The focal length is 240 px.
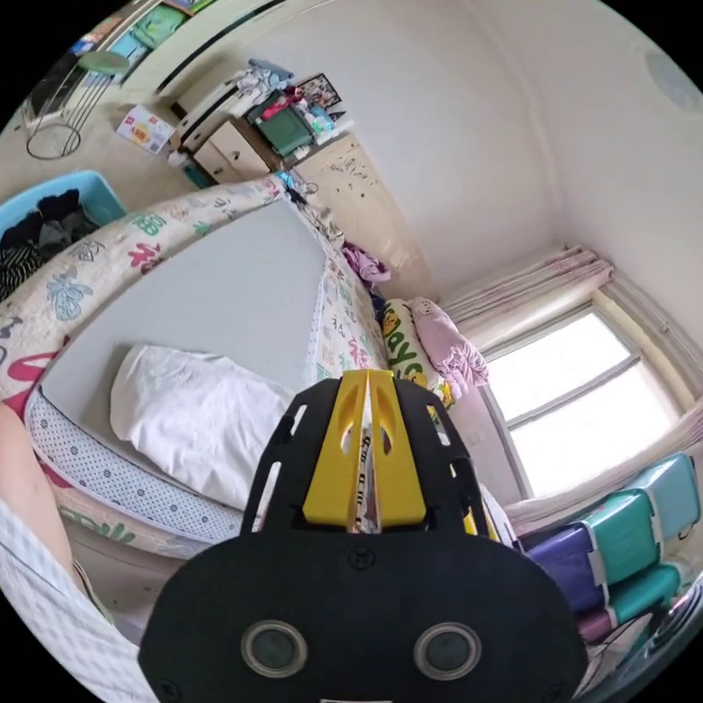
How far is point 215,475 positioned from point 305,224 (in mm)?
1663

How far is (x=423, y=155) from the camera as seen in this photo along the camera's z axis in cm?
186.1

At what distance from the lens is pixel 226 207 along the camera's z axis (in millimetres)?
782

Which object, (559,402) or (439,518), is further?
(559,402)

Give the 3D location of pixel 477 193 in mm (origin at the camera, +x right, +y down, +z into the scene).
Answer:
(1303, -1702, 2067)

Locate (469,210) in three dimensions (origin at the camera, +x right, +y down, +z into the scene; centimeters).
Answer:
(125.1, -155.2, 220.1)

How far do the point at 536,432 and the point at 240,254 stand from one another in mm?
2328

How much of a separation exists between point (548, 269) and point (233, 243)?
9.593 feet

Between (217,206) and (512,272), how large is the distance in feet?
9.74

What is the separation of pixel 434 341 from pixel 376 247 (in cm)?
134.5

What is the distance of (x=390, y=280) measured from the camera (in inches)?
105.62

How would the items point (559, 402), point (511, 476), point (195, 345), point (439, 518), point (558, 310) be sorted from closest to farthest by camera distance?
point (439, 518)
point (195, 345)
point (511, 476)
point (559, 402)
point (558, 310)

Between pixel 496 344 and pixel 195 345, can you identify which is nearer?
pixel 195 345

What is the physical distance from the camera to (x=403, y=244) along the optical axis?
8.122 ft

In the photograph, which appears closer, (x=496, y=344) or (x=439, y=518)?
(x=439, y=518)

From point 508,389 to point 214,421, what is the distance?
7.903 feet

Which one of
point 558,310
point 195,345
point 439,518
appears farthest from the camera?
point 558,310

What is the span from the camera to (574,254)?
1.92 m

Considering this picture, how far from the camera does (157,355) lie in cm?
31.7

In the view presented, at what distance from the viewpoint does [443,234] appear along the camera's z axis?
7.913 ft

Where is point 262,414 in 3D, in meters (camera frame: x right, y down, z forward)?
(-0.185, 0.127, 0.474)

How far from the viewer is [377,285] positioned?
8.460ft

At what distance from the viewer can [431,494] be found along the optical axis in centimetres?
6.2
